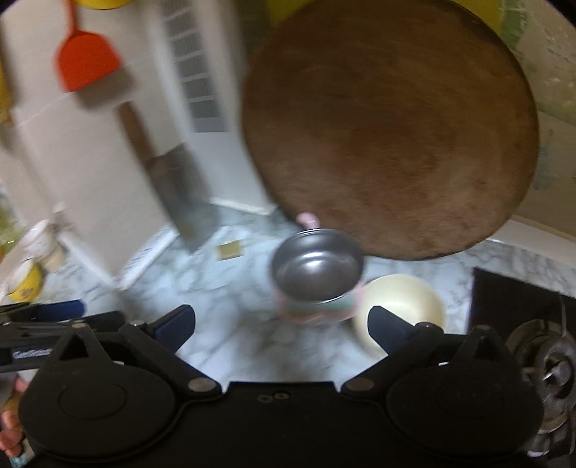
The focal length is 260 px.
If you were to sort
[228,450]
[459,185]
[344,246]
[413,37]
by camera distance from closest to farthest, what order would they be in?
[228,450] < [413,37] < [459,185] < [344,246]

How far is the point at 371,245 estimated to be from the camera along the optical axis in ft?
1.33

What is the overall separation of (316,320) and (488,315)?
0.861 feet

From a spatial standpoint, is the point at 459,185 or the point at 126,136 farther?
the point at 126,136

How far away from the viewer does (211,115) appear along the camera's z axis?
1.224ft

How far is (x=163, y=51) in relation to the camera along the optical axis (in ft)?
1.03

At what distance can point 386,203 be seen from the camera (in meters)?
0.34

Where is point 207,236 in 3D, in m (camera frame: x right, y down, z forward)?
(-0.149, -0.016, 0.519)

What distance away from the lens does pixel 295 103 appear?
0.924 feet

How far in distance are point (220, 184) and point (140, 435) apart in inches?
18.72

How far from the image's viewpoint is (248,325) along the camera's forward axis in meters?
0.37

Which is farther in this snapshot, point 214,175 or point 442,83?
point 214,175

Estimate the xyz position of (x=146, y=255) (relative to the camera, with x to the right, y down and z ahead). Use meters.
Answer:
(-0.237, 0.019, 0.426)

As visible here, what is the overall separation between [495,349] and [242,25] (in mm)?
421

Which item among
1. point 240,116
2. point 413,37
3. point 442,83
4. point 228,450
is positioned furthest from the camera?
point 240,116

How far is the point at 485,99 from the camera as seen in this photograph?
18.0cm

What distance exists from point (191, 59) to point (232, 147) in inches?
6.33

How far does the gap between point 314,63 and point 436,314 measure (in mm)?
317

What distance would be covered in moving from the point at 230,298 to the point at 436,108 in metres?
0.38

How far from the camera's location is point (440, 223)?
0.32 m

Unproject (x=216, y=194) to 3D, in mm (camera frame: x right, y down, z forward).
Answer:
(-128, -97, 506)

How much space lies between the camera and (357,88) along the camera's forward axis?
0.785 ft

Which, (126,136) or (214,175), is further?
(214,175)
